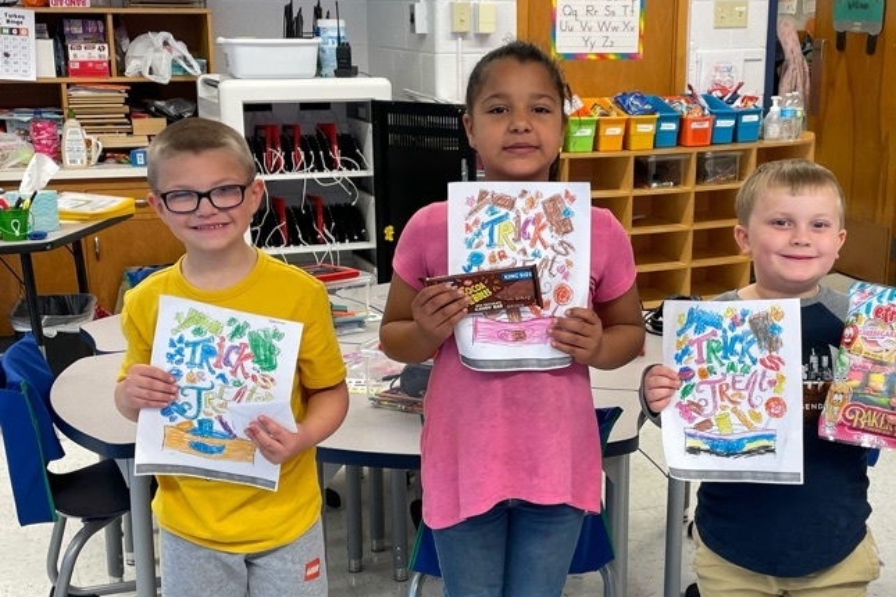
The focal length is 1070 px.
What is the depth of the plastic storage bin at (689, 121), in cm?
478.5
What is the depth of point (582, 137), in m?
4.57
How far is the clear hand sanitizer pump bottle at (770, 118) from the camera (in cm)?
498.4
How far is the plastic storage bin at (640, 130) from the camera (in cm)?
468.4
